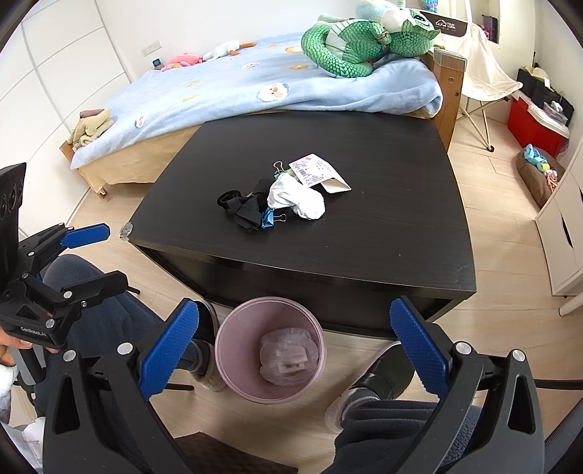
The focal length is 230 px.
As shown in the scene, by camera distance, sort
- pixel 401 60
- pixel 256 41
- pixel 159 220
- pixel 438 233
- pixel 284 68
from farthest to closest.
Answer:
pixel 256 41
pixel 284 68
pixel 401 60
pixel 159 220
pixel 438 233

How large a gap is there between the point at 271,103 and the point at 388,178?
1.162ft

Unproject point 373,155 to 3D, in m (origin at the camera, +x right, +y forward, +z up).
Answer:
(0.138, 0.354, 0.137)

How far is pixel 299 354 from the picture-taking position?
1.692 ft

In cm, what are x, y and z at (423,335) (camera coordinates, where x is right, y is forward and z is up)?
(5.3, 7.6, -4.0)

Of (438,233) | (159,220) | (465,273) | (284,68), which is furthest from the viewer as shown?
(284,68)

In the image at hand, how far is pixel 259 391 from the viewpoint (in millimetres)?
392

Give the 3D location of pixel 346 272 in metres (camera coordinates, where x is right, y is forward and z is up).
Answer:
(0.061, 0.252, -0.040)

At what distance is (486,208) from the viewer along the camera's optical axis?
0.663 meters

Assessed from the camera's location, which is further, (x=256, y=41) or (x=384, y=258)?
(x=256, y=41)

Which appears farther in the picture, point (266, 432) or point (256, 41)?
point (256, 41)

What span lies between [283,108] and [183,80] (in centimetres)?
96.5

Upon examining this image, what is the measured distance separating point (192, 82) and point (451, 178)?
1.141 m

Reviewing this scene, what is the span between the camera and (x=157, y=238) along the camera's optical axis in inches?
13.54

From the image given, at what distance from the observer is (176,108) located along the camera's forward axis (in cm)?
59.1

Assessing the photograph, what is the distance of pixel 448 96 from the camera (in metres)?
0.345

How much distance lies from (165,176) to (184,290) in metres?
0.440

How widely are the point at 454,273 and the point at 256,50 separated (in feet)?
4.806

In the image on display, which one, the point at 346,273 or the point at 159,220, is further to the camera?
the point at 159,220

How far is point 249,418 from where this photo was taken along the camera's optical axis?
46.8cm

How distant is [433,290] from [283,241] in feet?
0.632

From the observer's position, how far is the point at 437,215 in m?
0.266

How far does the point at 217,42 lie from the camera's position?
1.207 meters
